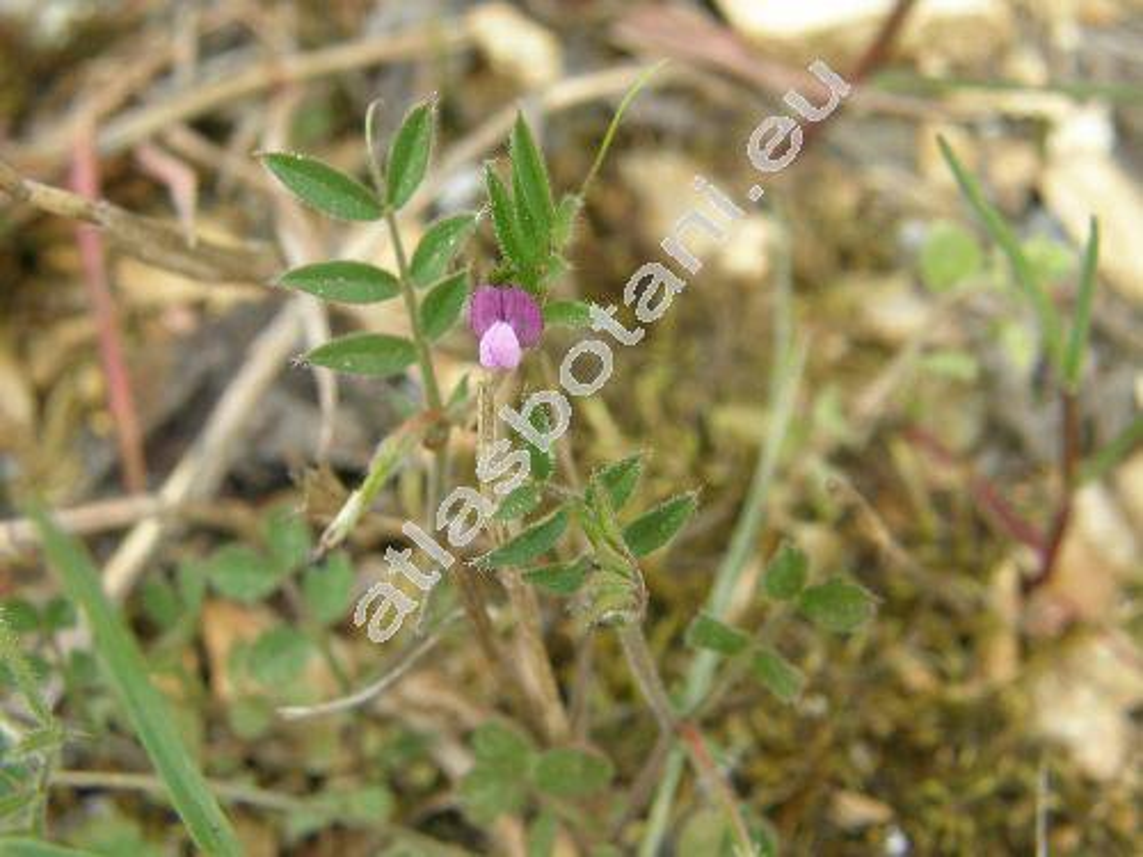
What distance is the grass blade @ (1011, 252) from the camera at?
0.207 metres
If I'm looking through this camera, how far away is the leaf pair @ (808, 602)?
0.191 metres
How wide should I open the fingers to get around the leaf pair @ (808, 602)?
0.010 metres
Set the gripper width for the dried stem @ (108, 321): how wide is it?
0.003 metres
